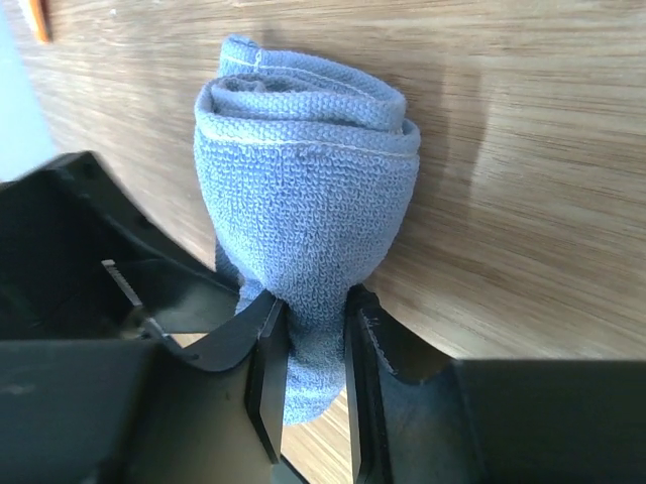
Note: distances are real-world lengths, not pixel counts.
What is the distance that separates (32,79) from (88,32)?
0.268 metres

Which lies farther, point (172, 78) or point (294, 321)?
point (172, 78)

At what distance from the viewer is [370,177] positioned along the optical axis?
99 millimetres

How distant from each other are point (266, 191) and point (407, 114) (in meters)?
0.049

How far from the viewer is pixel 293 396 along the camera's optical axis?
0.141m

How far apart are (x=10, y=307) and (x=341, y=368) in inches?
5.12

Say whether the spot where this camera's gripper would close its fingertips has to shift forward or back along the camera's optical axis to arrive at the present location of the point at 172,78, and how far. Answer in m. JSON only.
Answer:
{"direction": "forward", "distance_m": 0.066}

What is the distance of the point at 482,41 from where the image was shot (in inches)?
3.70

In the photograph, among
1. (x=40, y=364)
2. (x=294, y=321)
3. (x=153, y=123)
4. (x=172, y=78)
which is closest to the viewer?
(x=40, y=364)

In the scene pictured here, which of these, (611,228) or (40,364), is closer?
(40,364)

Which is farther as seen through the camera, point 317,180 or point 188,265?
point 188,265

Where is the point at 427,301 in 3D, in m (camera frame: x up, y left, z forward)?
(-0.021, -0.036, 0.138)

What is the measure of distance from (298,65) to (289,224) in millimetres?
52

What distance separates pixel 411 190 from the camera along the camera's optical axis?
0.111m

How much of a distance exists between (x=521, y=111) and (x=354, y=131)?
0.040m

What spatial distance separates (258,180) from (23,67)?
0.569 m

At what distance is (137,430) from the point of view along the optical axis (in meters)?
0.031

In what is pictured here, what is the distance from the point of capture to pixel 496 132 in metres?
0.100

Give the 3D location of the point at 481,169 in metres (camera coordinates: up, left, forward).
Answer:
(0.019, -0.042, 0.106)

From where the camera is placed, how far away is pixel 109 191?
179 millimetres

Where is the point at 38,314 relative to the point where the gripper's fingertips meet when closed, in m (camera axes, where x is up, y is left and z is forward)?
(-0.012, 0.114, 0.011)

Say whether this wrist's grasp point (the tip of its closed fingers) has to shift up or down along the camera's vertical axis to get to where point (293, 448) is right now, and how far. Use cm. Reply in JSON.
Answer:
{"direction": "down", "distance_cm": 13.3}

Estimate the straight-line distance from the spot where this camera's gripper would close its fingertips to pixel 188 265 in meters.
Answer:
0.066

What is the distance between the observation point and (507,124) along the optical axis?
9.7 centimetres

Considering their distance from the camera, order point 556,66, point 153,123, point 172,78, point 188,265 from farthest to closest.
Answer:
point 153,123 → point 172,78 → point 188,265 → point 556,66

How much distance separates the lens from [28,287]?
0.515ft

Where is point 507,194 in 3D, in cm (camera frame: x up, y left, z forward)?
(1.2, -4.8, 10.3)
